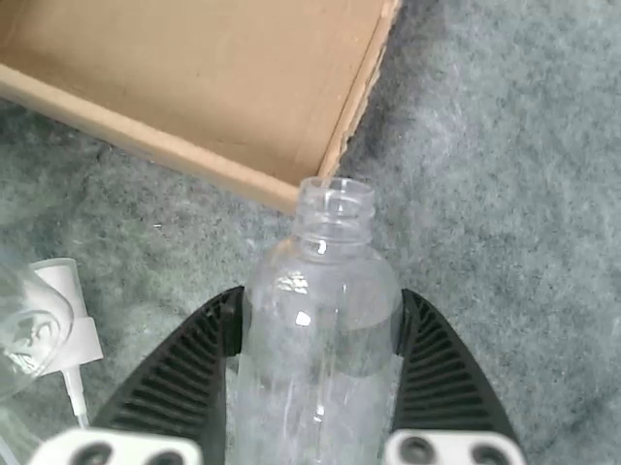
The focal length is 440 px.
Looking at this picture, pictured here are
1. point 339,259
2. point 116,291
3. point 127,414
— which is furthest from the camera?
point 116,291

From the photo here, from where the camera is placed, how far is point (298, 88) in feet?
0.610

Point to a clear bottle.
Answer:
(326, 252)

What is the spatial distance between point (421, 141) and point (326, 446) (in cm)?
12.5

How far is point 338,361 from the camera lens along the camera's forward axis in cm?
11.7

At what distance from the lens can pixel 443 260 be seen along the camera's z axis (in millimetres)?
184

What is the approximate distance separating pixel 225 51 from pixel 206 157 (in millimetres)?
81

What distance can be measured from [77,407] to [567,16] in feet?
0.842

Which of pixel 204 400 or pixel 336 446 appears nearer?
pixel 204 400

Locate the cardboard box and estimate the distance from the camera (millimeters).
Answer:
(194, 78), 184 millimeters

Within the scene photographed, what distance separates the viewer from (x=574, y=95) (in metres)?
0.192

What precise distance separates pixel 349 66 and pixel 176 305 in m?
0.124

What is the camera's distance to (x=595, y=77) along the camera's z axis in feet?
0.634

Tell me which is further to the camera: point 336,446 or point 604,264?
point 604,264

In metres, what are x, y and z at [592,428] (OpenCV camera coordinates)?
(0.114, 0.082, 0.182)

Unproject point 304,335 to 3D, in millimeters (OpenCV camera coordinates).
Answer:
(-4, 27, 115)

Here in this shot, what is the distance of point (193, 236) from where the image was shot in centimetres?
17.9

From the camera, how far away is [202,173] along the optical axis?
15.1 centimetres

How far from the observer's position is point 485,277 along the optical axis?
18.5cm
